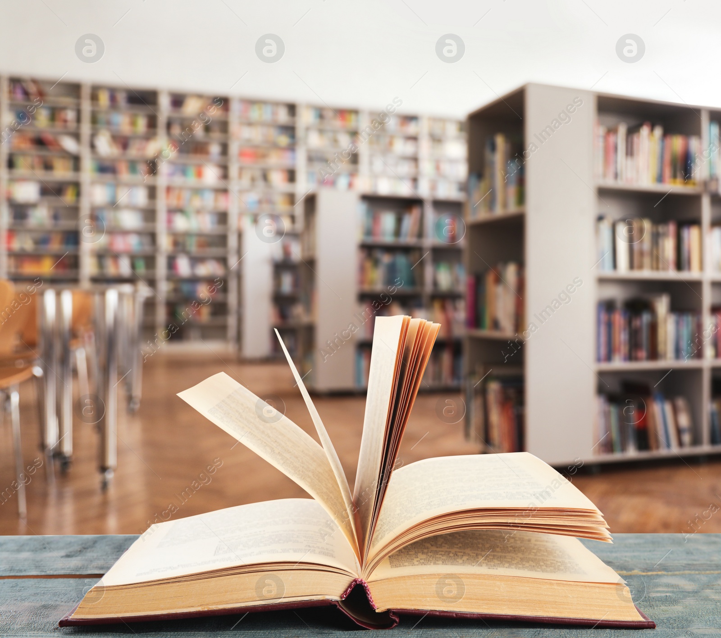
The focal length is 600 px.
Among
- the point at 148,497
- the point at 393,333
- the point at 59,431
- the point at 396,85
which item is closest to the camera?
the point at 393,333

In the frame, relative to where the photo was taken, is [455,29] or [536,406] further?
[455,29]

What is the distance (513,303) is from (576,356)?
1.00ft

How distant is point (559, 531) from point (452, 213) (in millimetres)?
4599

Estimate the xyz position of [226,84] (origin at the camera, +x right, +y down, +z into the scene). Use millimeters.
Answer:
(-1623, -2853, 7297)

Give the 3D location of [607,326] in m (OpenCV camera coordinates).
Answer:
(0.96, 0.03, 2.34)

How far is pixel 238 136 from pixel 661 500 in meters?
6.74

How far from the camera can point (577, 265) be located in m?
2.25

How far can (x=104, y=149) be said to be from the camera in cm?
712

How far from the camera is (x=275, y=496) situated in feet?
6.44

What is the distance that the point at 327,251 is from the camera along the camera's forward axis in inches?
171

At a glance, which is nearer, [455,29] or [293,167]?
[455,29]

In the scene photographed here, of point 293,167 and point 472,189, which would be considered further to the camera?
point 293,167

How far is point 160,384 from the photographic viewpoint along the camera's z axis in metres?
4.63

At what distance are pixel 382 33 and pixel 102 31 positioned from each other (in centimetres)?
273

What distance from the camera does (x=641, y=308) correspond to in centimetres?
245

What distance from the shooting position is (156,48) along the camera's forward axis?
21.5 feet

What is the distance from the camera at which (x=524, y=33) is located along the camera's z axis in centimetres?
532

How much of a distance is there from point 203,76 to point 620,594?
7.62 m

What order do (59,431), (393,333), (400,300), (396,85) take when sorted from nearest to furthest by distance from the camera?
(393,333) < (59,431) < (400,300) < (396,85)

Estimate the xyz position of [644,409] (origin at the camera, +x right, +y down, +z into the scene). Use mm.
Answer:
(1137, 363, 2408)

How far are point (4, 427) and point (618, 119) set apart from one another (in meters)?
3.22

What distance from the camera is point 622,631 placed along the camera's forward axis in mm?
366
